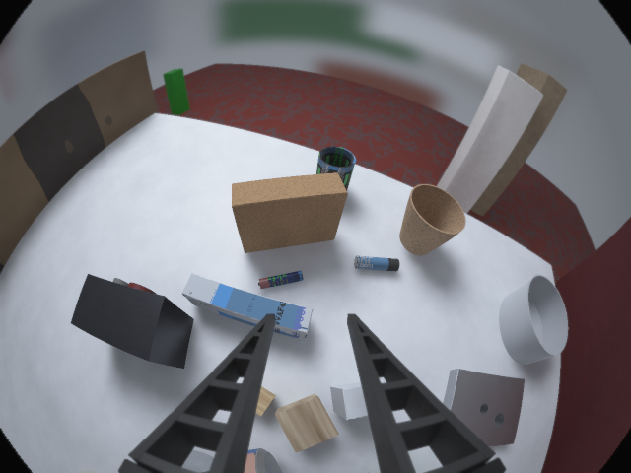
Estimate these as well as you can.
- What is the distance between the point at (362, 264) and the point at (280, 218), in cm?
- 9.9 centimetres
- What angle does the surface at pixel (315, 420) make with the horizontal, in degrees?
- 0 degrees
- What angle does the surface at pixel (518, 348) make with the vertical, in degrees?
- 1 degree
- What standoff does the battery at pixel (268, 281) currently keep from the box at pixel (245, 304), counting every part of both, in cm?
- 1.6 centimetres
